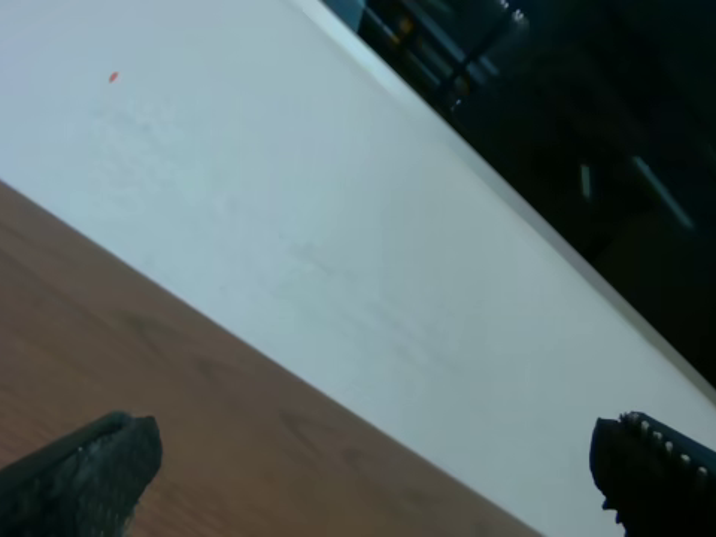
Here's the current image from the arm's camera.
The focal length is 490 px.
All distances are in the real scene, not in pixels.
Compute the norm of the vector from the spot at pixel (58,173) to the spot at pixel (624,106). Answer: approx 77.3 centimetres
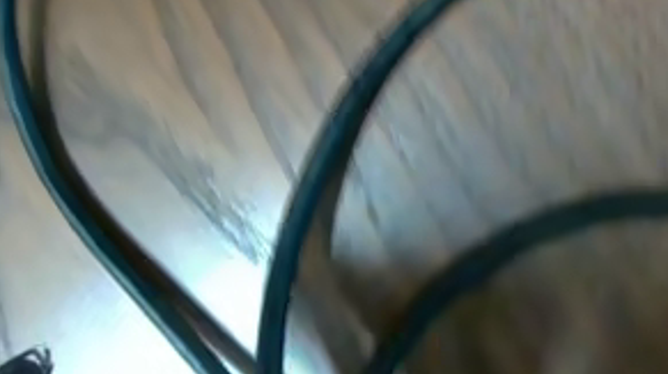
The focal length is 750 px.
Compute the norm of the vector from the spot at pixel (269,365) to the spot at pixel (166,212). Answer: approx 3.4 centimetres
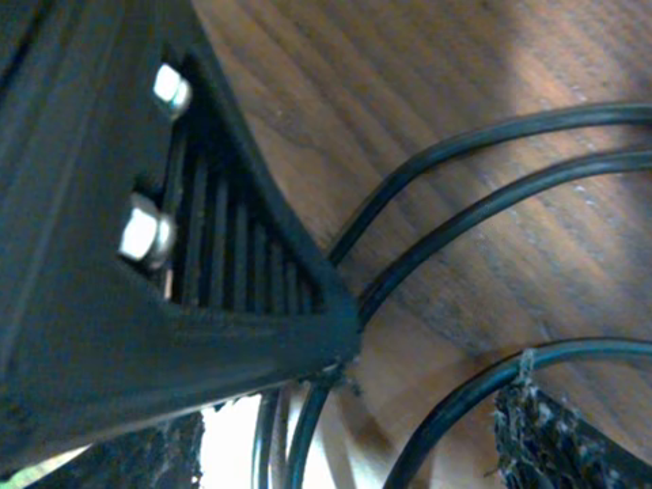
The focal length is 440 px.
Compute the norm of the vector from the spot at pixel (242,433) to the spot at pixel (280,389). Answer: approx 1.7 centimetres
